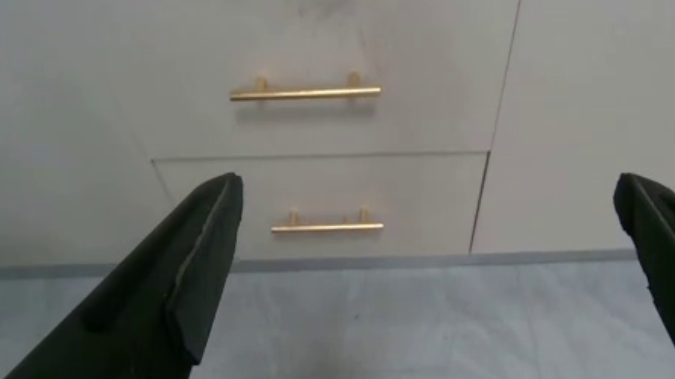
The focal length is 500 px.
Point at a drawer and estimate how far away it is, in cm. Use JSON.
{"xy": [200, 31], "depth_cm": 44.7}
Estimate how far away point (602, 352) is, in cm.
77.8
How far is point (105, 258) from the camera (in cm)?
71.5
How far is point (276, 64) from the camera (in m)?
0.478
